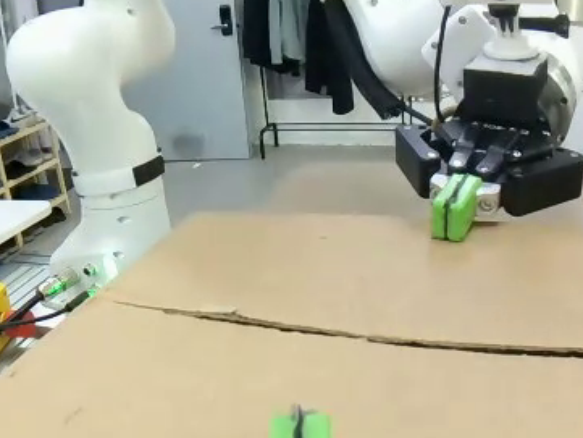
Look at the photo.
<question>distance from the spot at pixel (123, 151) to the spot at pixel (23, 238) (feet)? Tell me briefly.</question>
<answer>I get 9.2 ft.</answer>
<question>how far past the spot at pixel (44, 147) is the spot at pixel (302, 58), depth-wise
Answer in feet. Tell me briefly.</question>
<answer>2.0 ft behind.</answer>
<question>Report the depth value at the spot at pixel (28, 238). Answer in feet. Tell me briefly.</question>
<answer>It's about 10.2 ft away.</answer>
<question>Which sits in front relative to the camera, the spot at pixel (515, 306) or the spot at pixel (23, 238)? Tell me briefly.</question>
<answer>Going with the spot at pixel (515, 306).</answer>
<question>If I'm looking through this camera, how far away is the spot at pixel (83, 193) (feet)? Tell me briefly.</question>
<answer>I'd say 2.2 ft.</answer>
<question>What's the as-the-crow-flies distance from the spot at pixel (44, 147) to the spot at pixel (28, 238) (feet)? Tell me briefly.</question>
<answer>They're about 1.8 ft apart.</answer>
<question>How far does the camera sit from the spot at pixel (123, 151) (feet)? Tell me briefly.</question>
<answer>2.2 ft, roughly.</answer>
